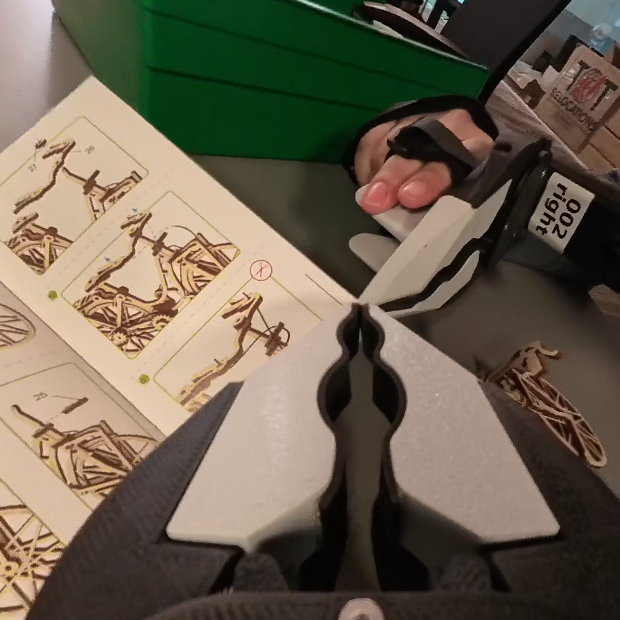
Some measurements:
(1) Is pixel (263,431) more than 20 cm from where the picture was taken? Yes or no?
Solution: No
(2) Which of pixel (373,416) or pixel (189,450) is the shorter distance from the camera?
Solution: Pixel (189,450)
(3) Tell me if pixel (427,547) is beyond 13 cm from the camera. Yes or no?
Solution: No
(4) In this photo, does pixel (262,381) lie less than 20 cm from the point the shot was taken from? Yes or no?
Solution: Yes
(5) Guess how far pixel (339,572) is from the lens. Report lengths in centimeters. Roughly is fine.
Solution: 14 cm
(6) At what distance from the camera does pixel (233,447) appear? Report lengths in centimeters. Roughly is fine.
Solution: 8 cm
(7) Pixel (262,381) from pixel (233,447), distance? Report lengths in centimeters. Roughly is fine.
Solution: 2 cm
